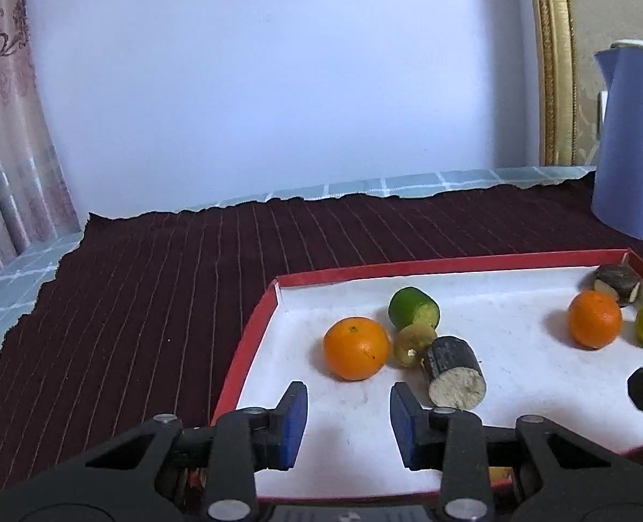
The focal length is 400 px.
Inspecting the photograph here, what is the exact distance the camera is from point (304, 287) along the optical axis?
0.313 m

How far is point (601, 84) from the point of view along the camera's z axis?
579 mm

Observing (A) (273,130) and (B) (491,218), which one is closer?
(B) (491,218)

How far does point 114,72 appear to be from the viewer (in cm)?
80.9

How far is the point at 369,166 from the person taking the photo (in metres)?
0.852

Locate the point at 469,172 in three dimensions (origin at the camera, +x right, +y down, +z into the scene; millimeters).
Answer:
(234, -146, 606)

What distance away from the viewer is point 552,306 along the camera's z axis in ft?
0.908

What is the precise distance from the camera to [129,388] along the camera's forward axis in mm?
274

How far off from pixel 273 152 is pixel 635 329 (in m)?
0.775

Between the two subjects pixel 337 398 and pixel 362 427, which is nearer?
pixel 362 427

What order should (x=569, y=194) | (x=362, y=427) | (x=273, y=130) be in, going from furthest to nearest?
(x=273, y=130)
(x=569, y=194)
(x=362, y=427)

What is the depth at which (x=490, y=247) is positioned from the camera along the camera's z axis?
1.242 ft

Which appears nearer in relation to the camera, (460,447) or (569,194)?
(460,447)

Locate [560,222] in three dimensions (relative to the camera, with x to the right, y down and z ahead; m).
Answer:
(0.275, -0.050, 0.408)

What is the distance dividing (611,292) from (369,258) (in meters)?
0.227

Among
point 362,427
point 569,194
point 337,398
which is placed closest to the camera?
point 362,427

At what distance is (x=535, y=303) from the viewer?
282 millimetres

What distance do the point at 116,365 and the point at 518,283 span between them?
0.338 metres

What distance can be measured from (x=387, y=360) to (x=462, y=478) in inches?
7.82

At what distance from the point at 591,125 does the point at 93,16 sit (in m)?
1.133

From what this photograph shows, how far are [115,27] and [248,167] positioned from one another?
50.1 centimetres

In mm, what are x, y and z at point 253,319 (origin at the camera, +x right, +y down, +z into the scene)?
(-47, 39, 271)

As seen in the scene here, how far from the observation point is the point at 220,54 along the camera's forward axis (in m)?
0.771
